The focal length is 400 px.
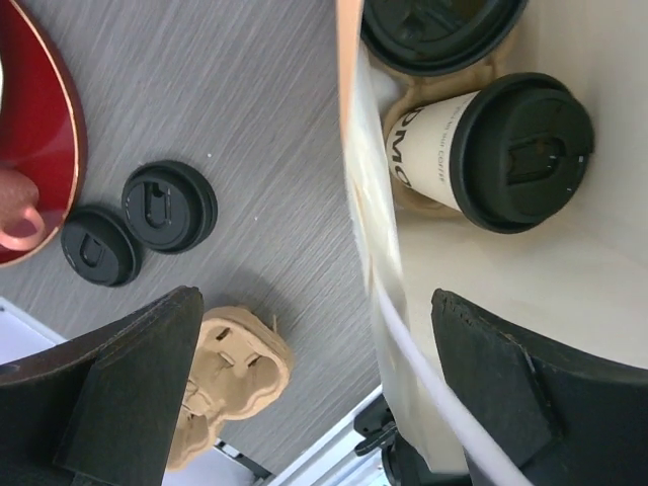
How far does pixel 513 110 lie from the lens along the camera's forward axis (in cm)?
19.4

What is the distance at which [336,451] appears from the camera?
1.578 ft

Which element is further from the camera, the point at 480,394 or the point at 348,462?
the point at 348,462

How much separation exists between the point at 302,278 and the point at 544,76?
274 millimetres

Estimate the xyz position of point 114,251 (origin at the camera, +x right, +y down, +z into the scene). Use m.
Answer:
(-0.201, 0.006, 0.379)

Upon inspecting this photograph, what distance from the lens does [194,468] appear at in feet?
1.724

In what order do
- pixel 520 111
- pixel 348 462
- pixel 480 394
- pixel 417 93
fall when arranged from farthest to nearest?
pixel 348 462 > pixel 417 93 > pixel 520 111 > pixel 480 394

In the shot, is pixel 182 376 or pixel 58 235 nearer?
pixel 182 376

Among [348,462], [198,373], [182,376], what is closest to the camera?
[182,376]

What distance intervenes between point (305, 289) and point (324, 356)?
0.085 meters

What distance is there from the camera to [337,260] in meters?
0.396

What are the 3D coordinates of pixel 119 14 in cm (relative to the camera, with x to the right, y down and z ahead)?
(-17.6, -19.7, 33.7)

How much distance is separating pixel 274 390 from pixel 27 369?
0.324 metres

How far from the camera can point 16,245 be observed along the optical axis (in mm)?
344

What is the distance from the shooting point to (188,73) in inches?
13.70

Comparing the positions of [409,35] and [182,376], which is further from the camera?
[409,35]

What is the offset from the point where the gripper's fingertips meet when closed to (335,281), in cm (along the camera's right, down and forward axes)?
(1.4, 1.9, 25.5)

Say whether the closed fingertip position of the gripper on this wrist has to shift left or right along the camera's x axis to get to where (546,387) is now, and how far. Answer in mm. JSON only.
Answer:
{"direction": "right", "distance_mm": 45}

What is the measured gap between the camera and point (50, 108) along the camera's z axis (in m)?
0.363

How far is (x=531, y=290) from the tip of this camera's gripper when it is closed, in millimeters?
123

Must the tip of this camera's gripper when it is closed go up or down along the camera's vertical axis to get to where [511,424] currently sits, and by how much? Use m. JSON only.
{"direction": "down", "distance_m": 0.022}

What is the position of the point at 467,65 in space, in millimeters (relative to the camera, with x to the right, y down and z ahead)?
(73, -92, 201)

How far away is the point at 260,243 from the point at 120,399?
1.022 ft

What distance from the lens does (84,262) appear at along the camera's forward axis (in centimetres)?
39.5

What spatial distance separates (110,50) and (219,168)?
0.137 metres

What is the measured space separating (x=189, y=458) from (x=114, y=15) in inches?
17.08

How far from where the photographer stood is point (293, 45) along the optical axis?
332 millimetres
